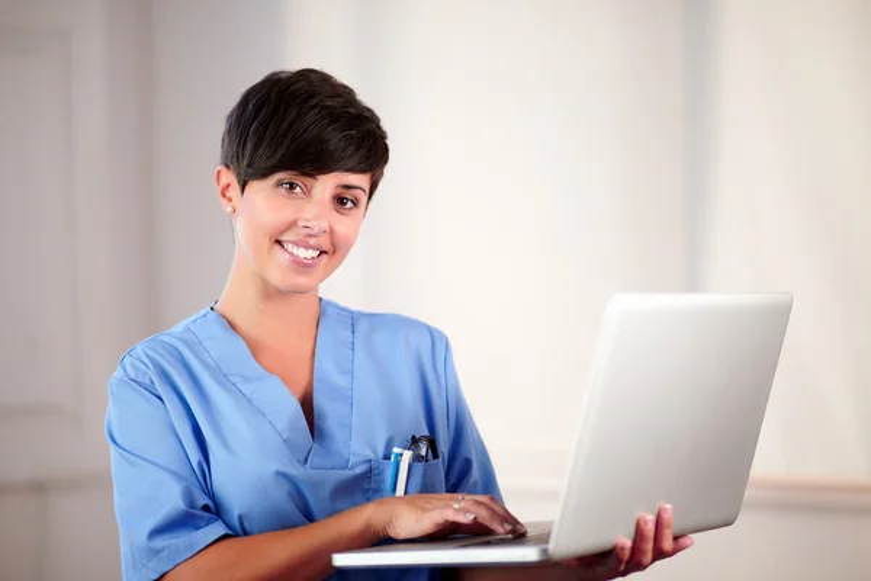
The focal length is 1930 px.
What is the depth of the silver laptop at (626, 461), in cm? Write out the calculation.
Opposite edges: (333, 561), (790, 297)
True span ≈ 45.1 cm
Apparent span = √((790 − 333)² + (561 − 297)²) = 528 px
Distance from the camera = focal length × true span / apparent span = 1930 × 45.1 / 528 = 164.9 cm
